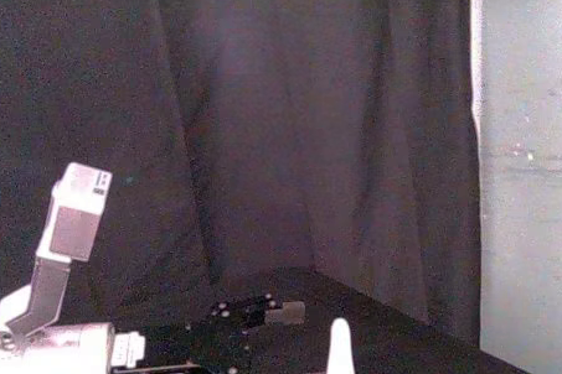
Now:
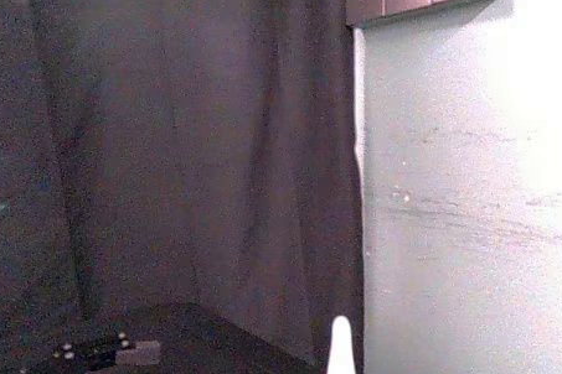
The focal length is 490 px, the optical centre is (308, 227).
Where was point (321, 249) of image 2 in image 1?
[436, 212]
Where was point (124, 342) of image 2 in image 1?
[271, 302]
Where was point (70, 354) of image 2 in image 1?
[225, 313]
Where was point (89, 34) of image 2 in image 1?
[208, 9]
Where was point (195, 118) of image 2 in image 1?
[308, 85]
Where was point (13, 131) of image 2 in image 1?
[145, 109]
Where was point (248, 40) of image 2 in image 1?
[359, 0]
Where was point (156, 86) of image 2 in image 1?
[271, 55]
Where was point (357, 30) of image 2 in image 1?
out of view
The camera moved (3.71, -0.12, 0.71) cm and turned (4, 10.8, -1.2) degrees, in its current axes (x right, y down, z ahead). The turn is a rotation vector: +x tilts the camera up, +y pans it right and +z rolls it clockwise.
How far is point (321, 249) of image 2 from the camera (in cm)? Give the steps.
Match in image 1: (436, 212)
Lens distortion: small
With the camera's turn undone = (436, 212) rotated by (-4, -10.8, 1.2) degrees = (341, 248)
Shift in x = 341 - 321 = 20 px
Pixels from centre = 341 - 308 = 33 px
Depth = (focal length * move right - pixels from centre * move ahead) / shift = (490 * 3.71 - 33 * 0.71) / 20 = (1817.9 - 23.43) / 20 = 1794.47 / 20 = 89.7 cm
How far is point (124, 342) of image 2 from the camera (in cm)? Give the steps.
Match in image 1: (271, 302)
Lens distortion: small
With the camera's turn undone = (271, 302) rotated by (-4, -10.8, 1.2) degrees = (172, 339)
Shift in x = 172 - 124 = 48 px
Pixels from centre = 172 - 308 = -136 px
Depth = (focal length * move right - pixels from centre * move ahead) / shift = (490 * 3.71 - (-136) * 0.71) / 48 = (1817.9 - (-96.56)) / 48 = 1914.46 / 48 = 39.9 cm
